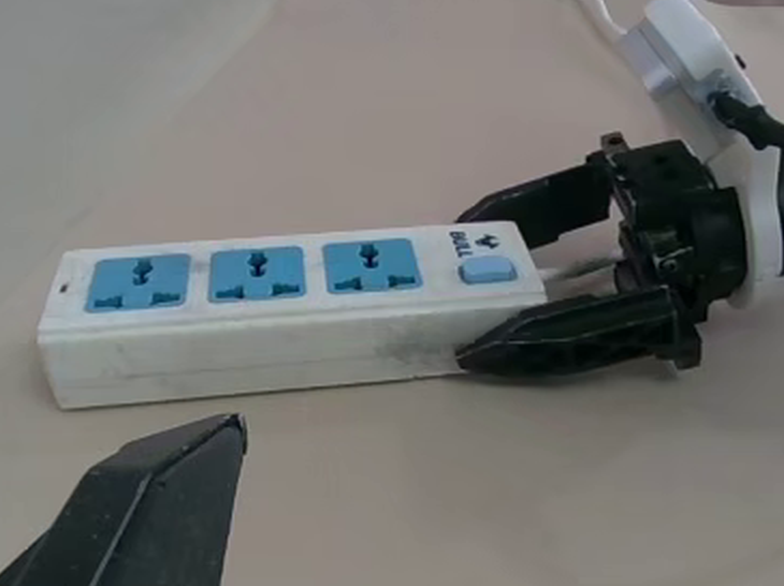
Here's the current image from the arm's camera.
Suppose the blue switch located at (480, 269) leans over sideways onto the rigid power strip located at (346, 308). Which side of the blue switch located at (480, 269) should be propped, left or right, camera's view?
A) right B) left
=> B
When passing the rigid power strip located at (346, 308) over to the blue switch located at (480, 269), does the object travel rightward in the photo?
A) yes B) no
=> A
